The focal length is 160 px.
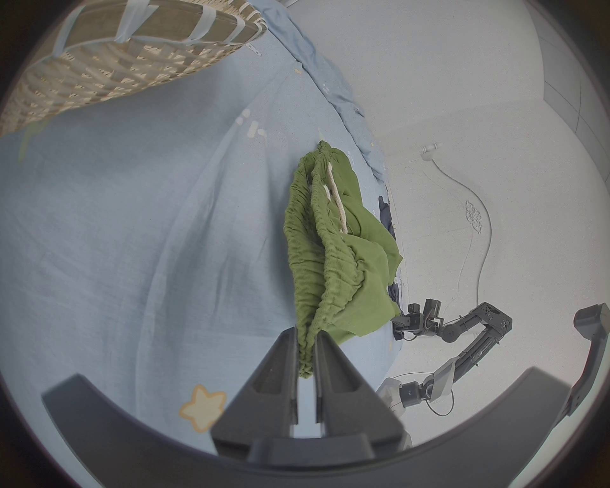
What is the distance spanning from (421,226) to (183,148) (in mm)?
1215

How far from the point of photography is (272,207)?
0.529 ft

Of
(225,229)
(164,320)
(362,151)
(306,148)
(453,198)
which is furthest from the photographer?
(453,198)

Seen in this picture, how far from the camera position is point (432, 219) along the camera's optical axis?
912 millimetres

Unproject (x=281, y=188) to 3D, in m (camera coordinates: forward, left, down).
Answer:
(0.178, 0.026, -0.063)

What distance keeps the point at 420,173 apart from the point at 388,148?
549 millimetres

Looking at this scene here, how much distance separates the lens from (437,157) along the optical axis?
98.6 cm

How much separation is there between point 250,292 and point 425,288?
1.05 m

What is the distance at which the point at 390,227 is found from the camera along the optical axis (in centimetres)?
77.8

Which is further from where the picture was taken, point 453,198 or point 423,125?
point 423,125

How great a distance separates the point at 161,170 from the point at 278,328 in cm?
15.2

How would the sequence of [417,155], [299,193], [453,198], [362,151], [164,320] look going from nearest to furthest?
[164,320] → [299,193] → [362,151] → [453,198] → [417,155]

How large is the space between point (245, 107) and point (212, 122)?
0.06 metres

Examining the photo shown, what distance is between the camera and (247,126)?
0.484 feet

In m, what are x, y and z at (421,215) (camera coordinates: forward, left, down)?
(0.971, -0.789, -0.197)

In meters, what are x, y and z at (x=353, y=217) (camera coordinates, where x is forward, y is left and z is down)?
(0.215, -0.065, -0.036)

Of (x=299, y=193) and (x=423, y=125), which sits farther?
(x=423, y=125)

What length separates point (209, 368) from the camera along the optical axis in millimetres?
82

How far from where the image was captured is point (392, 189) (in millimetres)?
1171

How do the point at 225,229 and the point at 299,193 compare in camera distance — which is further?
the point at 299,193

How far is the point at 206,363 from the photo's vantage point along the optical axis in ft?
0.27

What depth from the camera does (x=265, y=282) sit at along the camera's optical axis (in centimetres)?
13.8

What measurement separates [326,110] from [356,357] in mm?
629
